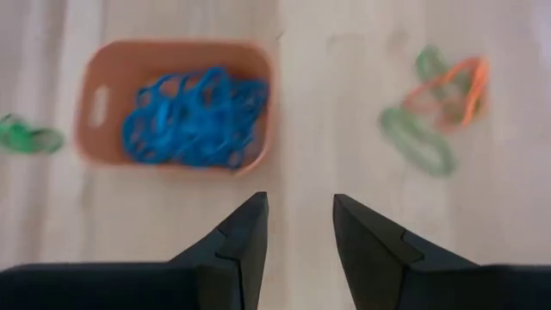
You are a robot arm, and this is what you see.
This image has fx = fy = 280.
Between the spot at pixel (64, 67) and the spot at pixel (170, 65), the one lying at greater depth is the spot at pixel (64, 67).
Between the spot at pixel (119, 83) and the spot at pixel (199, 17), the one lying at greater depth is the spot at pixel (199, 17).
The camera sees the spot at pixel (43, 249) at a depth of 262 millimetres.
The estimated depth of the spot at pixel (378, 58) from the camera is 264 millimetres.
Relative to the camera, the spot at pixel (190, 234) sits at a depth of 252 millimetres.
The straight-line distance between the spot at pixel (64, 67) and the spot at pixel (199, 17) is 154 millimetres.
